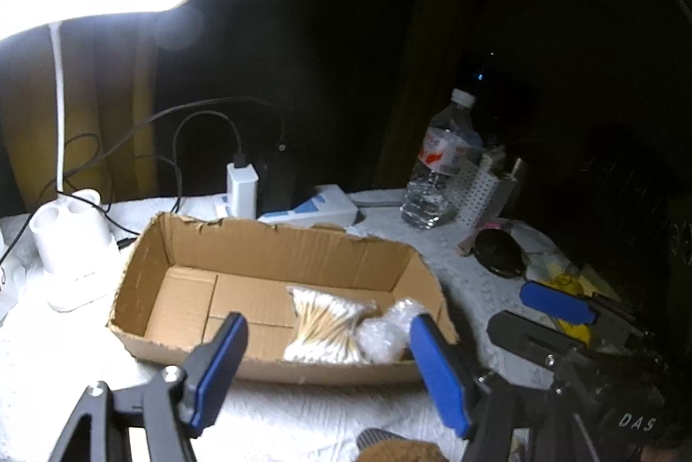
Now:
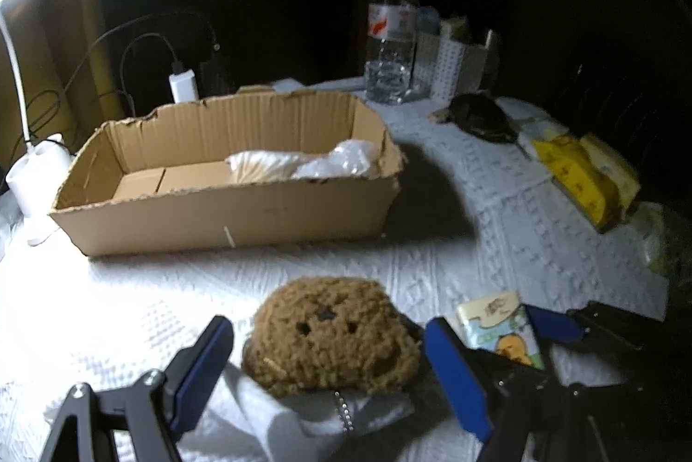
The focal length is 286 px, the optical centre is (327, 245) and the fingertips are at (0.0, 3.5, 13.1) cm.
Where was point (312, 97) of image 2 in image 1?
[377, 245]
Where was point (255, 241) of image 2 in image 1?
[320, 382]
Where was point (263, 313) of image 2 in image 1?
out of view
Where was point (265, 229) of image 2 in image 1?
[333, 379]
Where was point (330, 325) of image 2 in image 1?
out of view
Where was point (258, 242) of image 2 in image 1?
[322, 383]
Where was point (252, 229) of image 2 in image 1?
[323, 378]
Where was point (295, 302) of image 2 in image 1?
out of view
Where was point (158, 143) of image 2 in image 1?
[216, 249]
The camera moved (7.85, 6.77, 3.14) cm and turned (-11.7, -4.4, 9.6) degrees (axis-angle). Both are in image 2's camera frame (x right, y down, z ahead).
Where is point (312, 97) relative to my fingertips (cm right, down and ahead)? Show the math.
Same point in image 1: (377, 245)
Lens distortion: noticeable, but triangulation still works here
With the camera's turn undone = (377, 245) rotated by (11.7, 4.4, -9.6) degrees = (396, 175)
Parallax in x = 396 - 312 = 84 px
Pixels from centre = 396 - 327 = 69 px
Depth = (focal length · move right - pixels from centre · move ahead) / parallax = (286 · 7.85 - 69 · 3.14) / 84 = (2245.1 - 216.66) / 84 = 2028.44 / 84 = 24.1 cm
Right of the camera ≈ -1.4 cm
Down from the camera ≈ -13.7 cm
Offset = (right, down, depth) - fingertips = (-1.4, -13.7, 24.1) - (0.0, 3.5, 13.1) = (-1.4, -17.2, 11.0) cm
Would closing now pinch that exact spot? no
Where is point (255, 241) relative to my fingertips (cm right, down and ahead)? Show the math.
Same point in image 1: (320, 382)
Lens distortion: small
With the camera's turn undone = (320, 382) rotated by (11.7, 4.4, -9.6) degrees = (358, 314)
Parallax in x = 358 - 255 = 103 px
Pixels from centre = 358 - 327 = 31 px
Depth = (focal length · move right - pixels from centre · move ahead) / parallax = (286 · 7.85 - 31 · 3.14) / 103 = (2245.1 - 97.34) / 103 = 2147.76 / 103 = 20.9 cm
Right of the camera = (x - centre x) · depth / focal length = (255 - 327) · 20.9 / 286 = -5.3 cm
Down from the camera = (y - centre y) · depth / focal length = (241 - 245) · 20.9 / 286 = -0.3 cm
Offset = (right, down, depth) - fingertips = (-5.3, -0.3, 20.9) - (0.0, 3.5, 13.1) = (-5.3, -3.8, 7.8) cm
Would closing now pinch that exact spot? no
